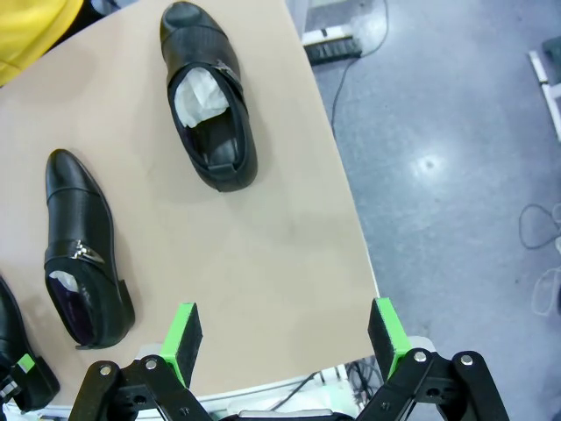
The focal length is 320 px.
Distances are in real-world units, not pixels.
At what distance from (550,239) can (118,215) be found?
1863mm

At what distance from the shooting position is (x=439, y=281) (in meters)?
1.277

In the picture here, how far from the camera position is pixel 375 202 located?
1.274 m

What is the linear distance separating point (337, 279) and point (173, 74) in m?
0.306

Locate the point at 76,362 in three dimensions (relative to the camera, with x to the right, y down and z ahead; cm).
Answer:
(-33.8, 24.2, 41.2)

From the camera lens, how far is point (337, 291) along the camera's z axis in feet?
1.298

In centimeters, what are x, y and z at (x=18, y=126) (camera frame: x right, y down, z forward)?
(-43.4, -14.9, 38.4)

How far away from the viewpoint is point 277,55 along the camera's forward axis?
375 mm

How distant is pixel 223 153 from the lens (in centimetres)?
35.3

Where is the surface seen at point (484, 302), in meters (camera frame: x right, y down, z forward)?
(0.975, 0.410, 1.276)

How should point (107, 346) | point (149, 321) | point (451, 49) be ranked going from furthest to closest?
point (451, 49)
point (149, 321)
point (107, 346)

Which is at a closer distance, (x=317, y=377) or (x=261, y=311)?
(x=261, y=311)

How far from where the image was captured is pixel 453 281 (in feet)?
4.181

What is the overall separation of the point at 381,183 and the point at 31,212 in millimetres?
1199

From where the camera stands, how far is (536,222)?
124.9 centimetres

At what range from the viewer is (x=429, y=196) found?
1.261 m

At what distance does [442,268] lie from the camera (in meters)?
1.274

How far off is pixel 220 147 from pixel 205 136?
0.022 metres

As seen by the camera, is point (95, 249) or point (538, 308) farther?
point (538, 308)

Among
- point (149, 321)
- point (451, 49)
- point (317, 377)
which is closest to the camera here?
point (149, 321)

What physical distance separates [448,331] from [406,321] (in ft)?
0.790

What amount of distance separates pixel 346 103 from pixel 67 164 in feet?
3.702

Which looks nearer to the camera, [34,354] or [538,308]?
[34,354]
